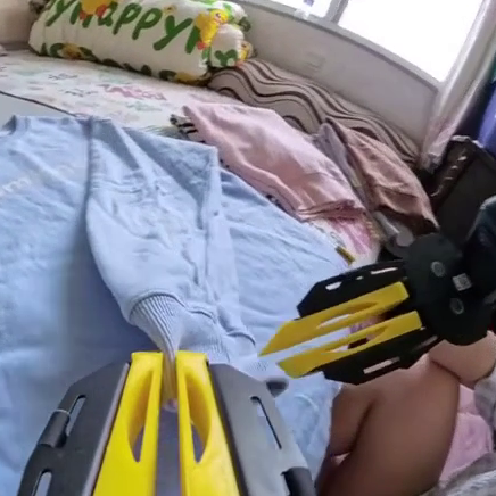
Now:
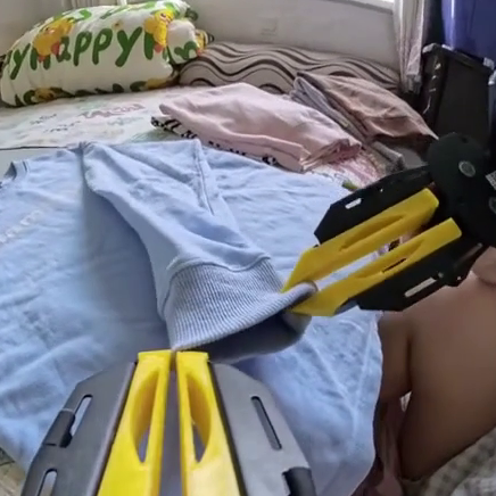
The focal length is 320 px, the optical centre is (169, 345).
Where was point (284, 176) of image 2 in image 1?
[283, 221]
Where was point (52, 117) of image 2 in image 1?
[72, 78]
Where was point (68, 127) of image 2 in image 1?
[84, 95]
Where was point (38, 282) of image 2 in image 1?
[4, 266]
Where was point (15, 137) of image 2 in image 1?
[28, 86]
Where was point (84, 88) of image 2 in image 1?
[114, 59]
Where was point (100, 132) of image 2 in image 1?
[115, 111]
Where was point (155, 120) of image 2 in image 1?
[174, 118]
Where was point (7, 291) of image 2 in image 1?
out of view
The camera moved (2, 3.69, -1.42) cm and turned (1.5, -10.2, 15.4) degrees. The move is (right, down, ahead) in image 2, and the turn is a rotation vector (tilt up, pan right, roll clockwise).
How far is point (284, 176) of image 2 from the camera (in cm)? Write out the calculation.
Same point in image 1: (283, 221)
Lens distortion: too large to triangulate
Estimated depth: about 46.6 cm
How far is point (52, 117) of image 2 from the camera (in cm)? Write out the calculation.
Same point in image 1: (72, 78)
Lens distortion: too large to triangulate
Estimated depth: about 99.4 cm
